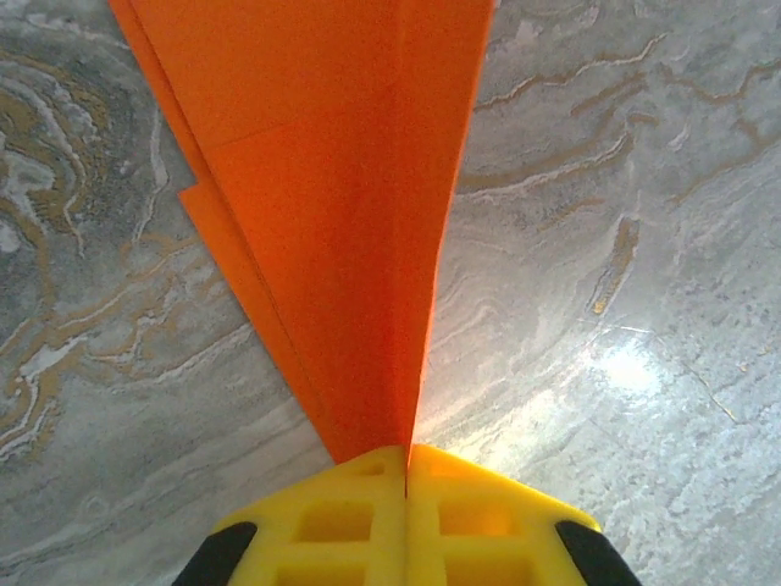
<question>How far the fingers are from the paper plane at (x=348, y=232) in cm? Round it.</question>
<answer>5 cm.</answer>
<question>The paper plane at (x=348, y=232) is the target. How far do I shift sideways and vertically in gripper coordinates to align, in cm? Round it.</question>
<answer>Left by 1 cm / up by 4 cm.</answer>
